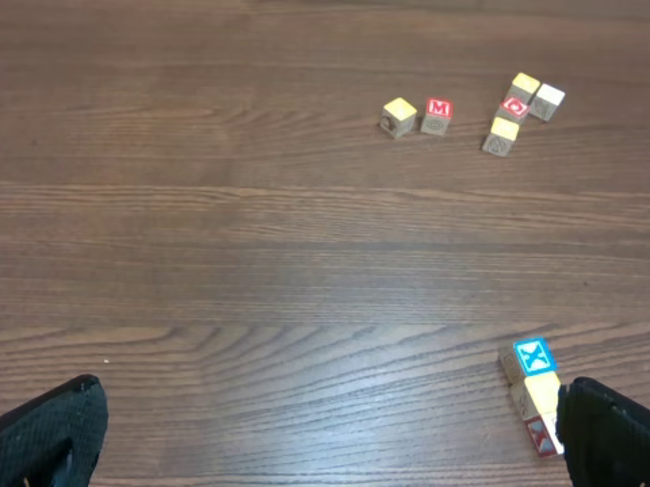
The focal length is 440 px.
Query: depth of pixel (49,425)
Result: 7.6 centimeters
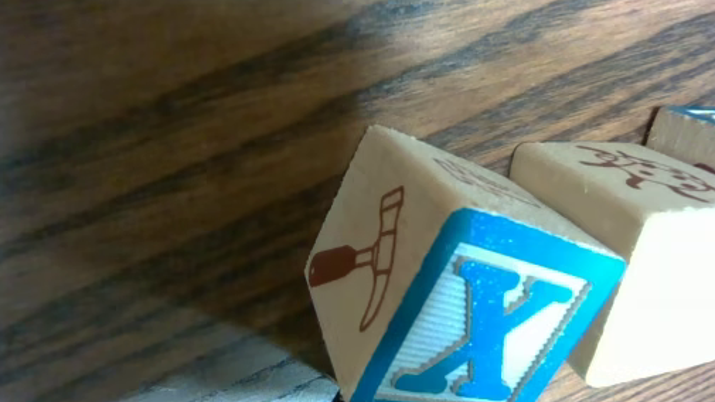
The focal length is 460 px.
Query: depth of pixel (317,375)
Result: 9.2 centimeters
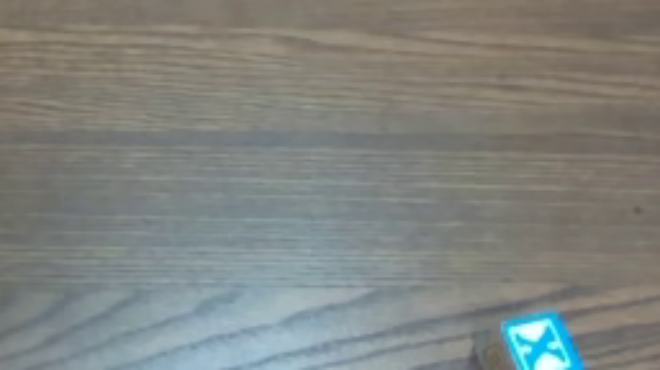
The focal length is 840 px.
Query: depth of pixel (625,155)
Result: 51.9 centimeters
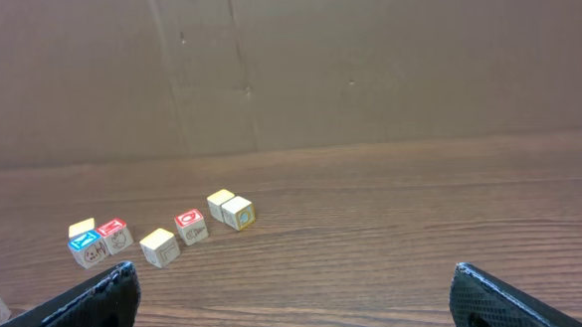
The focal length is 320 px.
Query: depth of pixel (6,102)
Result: 69.4 centimeters
